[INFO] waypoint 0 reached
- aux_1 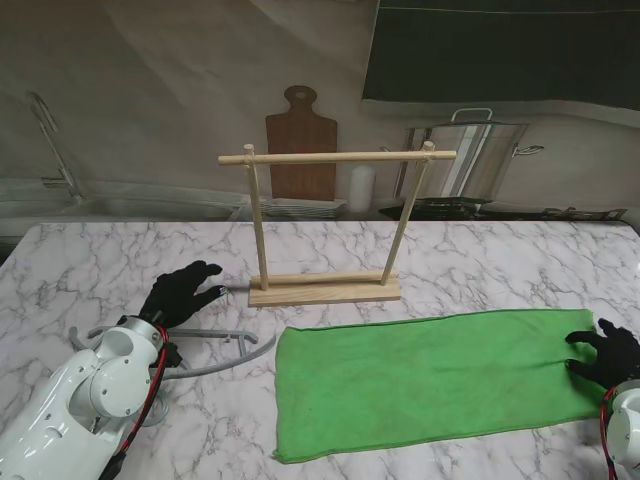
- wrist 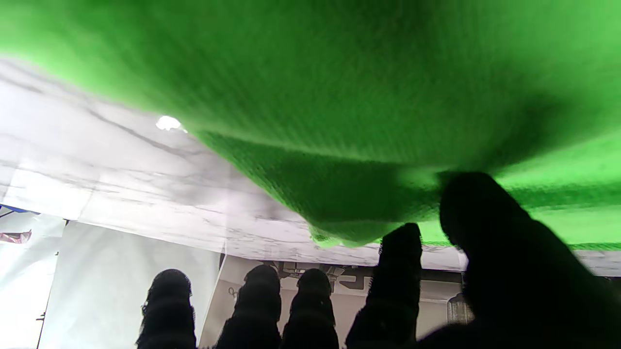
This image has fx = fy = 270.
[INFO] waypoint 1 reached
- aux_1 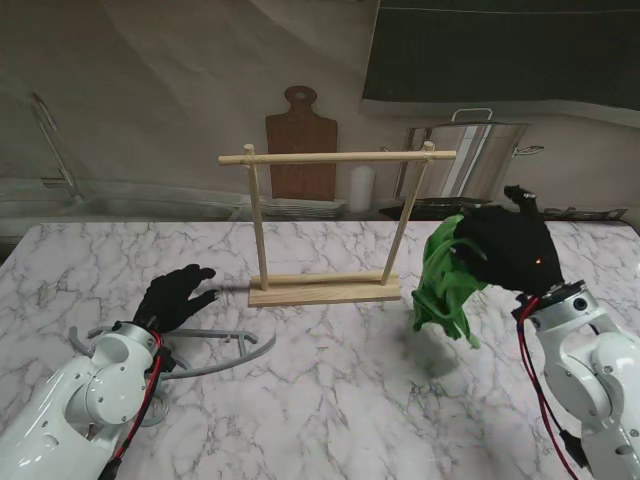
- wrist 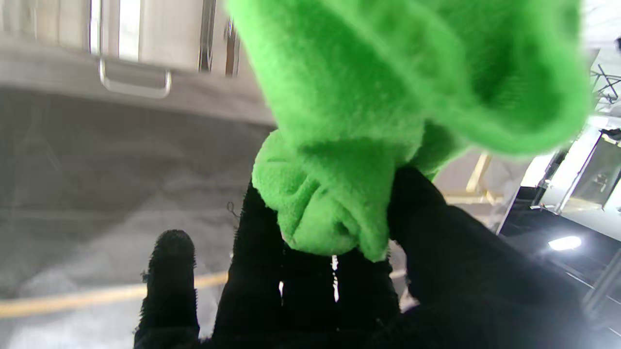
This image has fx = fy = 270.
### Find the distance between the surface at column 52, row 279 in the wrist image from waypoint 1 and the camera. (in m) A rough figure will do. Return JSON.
{"answer_m": 0.4}

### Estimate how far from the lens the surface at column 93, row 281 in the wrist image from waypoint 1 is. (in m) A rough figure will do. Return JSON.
{"answer_m": 0.4}

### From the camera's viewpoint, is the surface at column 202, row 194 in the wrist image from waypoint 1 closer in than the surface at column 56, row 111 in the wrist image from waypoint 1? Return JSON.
{"answer": false}

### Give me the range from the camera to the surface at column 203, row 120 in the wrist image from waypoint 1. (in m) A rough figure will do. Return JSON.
{"answer_m": 0.4}

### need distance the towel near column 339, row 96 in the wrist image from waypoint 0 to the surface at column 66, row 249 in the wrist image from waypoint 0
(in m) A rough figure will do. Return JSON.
{"answer_m": 3.1}

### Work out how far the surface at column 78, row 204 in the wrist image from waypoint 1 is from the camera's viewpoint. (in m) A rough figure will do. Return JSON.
{"answer_m": 0.4}

